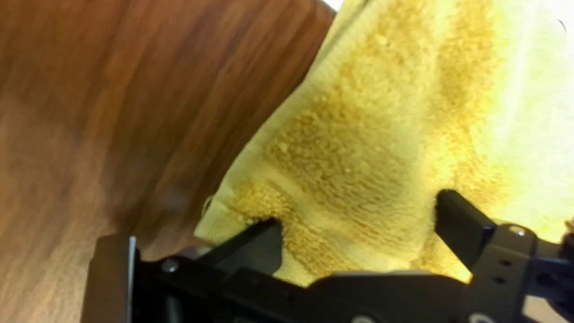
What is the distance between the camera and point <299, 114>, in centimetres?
Its depth is about 12.7 cm.
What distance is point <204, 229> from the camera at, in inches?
I'd estimate 5.3 in.
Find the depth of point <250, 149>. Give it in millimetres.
Its depth is about 130 mm.
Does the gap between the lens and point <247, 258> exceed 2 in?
Yes
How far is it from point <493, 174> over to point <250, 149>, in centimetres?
Roughly 11.4 cm.
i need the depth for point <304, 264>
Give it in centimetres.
About 14.8 cm from the camera.
